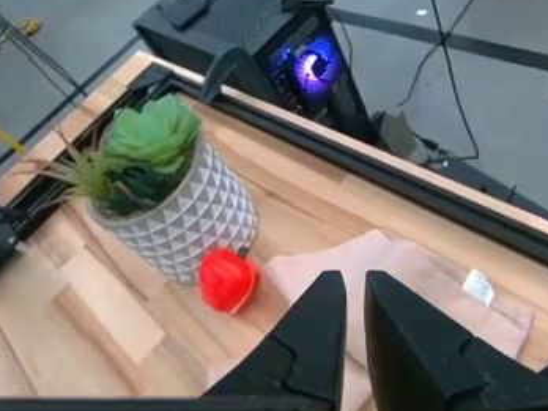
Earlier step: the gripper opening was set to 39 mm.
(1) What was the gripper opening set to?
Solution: The gripper opening was set to 39 mm.
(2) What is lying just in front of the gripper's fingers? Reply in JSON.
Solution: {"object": "pink cloth"}
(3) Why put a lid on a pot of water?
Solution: To make it boil faster.
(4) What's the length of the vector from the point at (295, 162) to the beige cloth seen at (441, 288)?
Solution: My estimate is 26.6 cm.
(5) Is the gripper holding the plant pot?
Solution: No, it isn't.
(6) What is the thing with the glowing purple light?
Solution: It looks like a black computer case with a lit fan.
